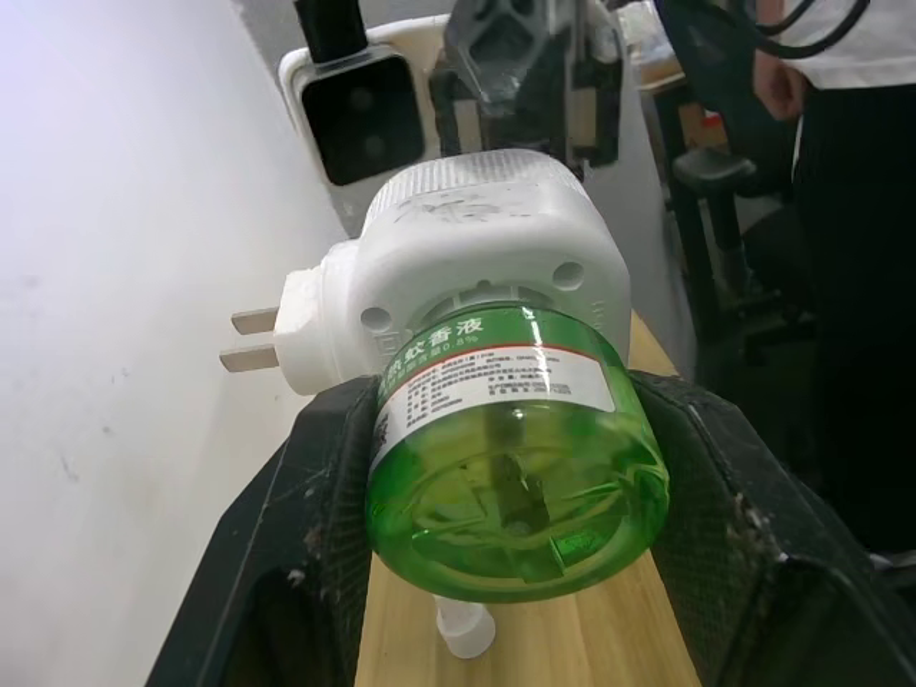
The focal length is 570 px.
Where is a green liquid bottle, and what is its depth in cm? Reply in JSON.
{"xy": [508, 445], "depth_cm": 6.6}
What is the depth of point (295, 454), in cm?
6.9
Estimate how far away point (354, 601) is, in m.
0.07
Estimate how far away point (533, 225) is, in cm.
9.0
